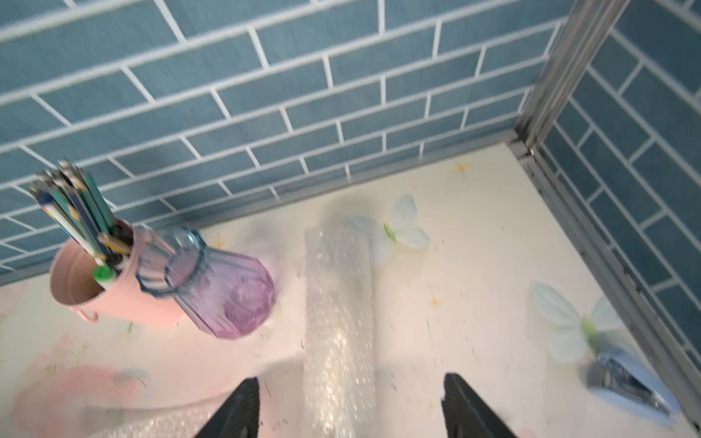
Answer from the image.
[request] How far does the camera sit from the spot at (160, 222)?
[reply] 44.3 centimetres
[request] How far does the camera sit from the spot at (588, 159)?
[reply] 39.4 centimetres
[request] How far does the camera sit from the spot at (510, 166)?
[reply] 42.0 centimetres
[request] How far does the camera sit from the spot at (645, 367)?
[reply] 28.3 centimetres
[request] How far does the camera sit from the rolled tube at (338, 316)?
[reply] 26.5 centimetres
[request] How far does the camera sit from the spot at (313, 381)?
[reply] 24.8 centimetres
